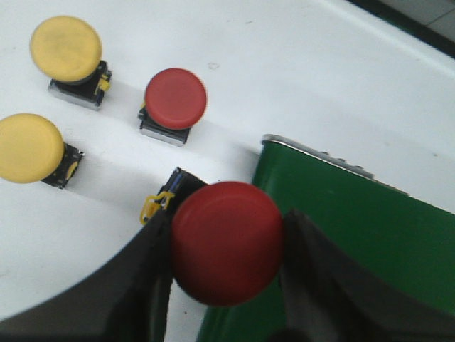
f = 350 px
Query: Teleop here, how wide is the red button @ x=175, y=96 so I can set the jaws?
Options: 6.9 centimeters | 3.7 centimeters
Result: 3.7 centimeters
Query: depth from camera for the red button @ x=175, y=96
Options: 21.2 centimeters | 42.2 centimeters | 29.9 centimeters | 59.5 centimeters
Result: 21.2 centimeters
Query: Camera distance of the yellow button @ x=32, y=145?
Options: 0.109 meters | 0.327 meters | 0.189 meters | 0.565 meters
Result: 0.189 meters
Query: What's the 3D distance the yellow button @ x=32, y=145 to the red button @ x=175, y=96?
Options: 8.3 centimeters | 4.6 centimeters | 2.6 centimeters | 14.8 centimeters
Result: 8.3 centimeters
